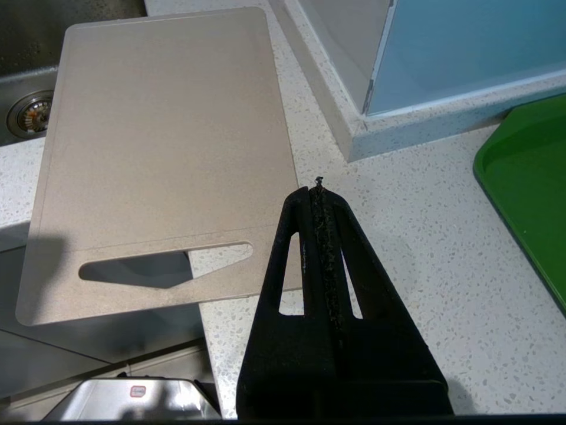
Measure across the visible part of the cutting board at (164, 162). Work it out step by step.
Real span ≈ 25.5 cm
Opposite edges: (39, 176), (290, 150)
Span in pixels = √((290 - 39)² + (176 - 150)²) = 252 px
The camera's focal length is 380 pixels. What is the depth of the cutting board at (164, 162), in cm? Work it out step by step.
Depth = focal length · real span / span in pixels = 380 · 25.5 / 252 = 38.5 cm
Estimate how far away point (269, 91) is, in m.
0.427
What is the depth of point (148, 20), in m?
0.486
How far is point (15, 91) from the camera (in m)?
0.749
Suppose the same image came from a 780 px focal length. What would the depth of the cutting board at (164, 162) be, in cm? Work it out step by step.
Depth = focal length · real span / span in pixels = 780 · 25.5 / 252 = 78.9 cm
